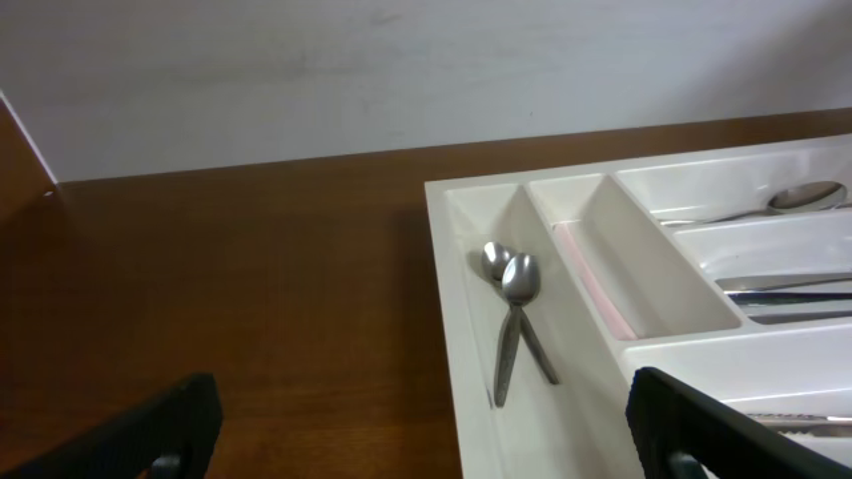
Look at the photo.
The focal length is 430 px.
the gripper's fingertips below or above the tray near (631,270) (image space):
Below.
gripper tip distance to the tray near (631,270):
31.3 centimeters.
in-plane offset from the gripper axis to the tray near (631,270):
Right: 17.0 centimeters, then down: 10.8 centimeters.
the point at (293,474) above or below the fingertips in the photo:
Below.
